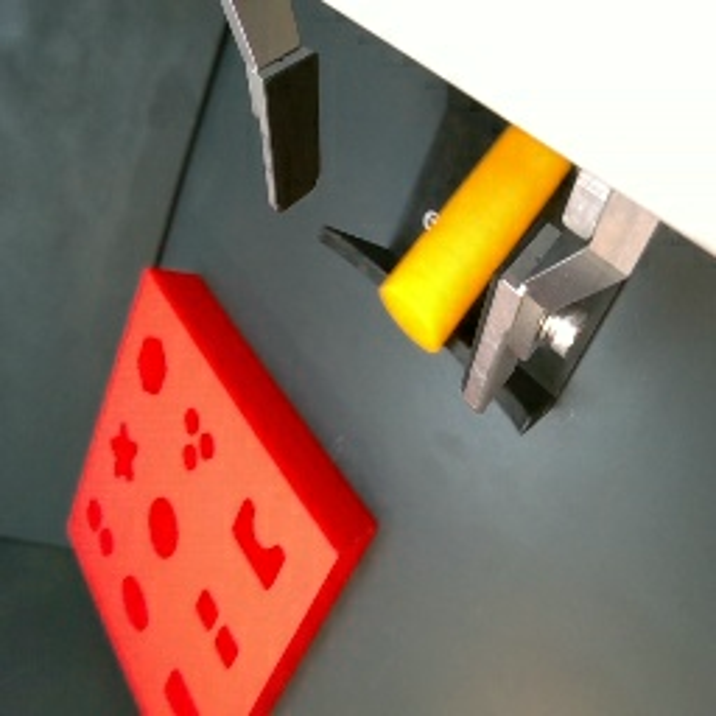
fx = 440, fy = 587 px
viewer distance to the spot at (x=172, y=314) (mm):
328
distance from the spot at (x=359, y=85) to the spot at (x=566, y=507) (mm):
235
camera-nearest of the spot at (x=57, y=51) and the spot at (x=669, y=664):
spot at (x=669, y=664)
the spot at (x=342, y=538) z-depth (mm):
262
distance camera to the spot at (x=359, y=85) (mm):
294
the spot at (x=124, y=437) vs the spot at (x=566, y=507) closest:
spot at (x=566, y=507)
